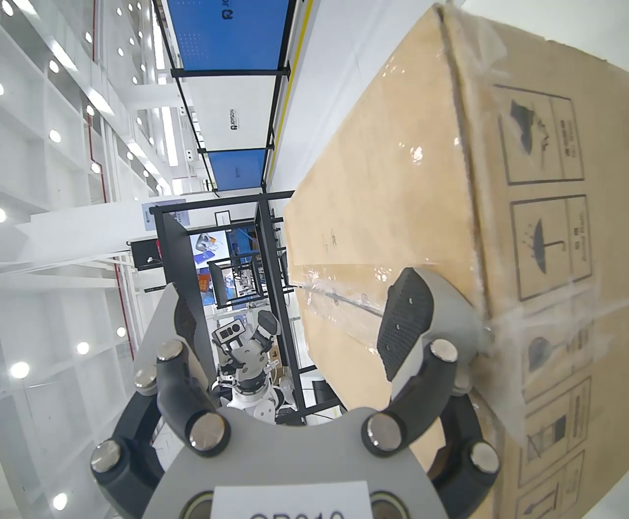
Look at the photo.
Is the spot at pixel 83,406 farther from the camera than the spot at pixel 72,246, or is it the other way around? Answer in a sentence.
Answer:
Given the spot at pixel 83,406 and the spot at pixel 72,246, the farther one from the lens is the spot at pixel 83,406.
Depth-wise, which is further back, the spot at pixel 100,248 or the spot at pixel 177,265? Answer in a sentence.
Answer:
Looking at the spot at pixel 100,248 and the spot at pixel 177,265, the one further back is the spot at pixel 100,248.
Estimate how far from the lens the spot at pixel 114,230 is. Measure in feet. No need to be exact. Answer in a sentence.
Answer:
The camera is separated from the spot at pixel 114,230 by 9 ft.
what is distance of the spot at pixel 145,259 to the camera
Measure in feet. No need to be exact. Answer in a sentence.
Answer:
The spot at pixel 145,259 appears at a camera distance of 9 ft.
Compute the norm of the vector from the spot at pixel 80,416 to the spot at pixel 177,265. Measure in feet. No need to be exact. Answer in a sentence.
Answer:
The direct distance between the spot at pixel 80,416 and the spot at pixel 177,265 works out to 14 ft.
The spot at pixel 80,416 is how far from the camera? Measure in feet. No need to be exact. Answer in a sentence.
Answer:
The range from the camera to the spot at pixel 80,416 is 10 ft.
